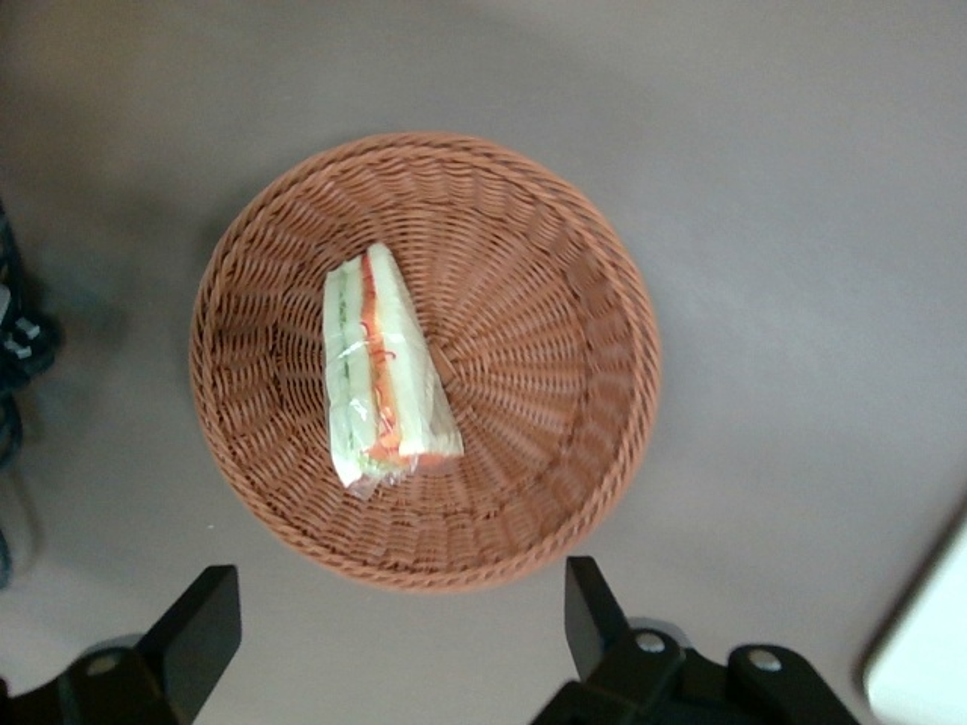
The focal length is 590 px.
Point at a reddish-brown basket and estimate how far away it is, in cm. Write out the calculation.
Location: (525, 286)
Opposite edges: (191, 361), (658, 361)
Span in pixels = 658 - 191 = 467 px
True span: about 29.1 cm
Distance = focal length * true span / span in pixels = 590 * 29.1 / 467 = 36.8 cm
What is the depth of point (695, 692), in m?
0.099
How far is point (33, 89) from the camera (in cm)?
38.8
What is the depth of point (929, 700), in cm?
46.0
